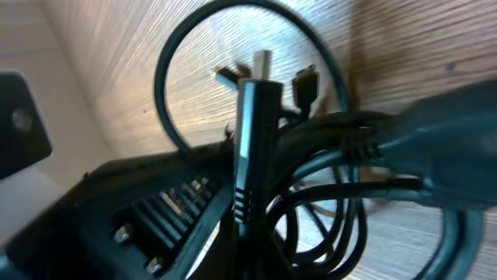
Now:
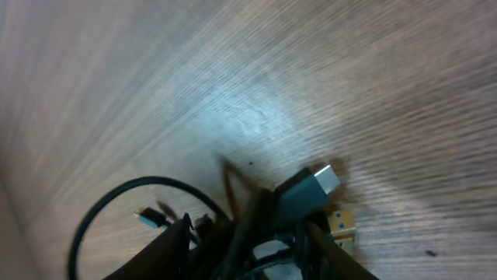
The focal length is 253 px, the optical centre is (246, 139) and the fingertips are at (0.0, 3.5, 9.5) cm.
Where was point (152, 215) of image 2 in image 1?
[230, 75]
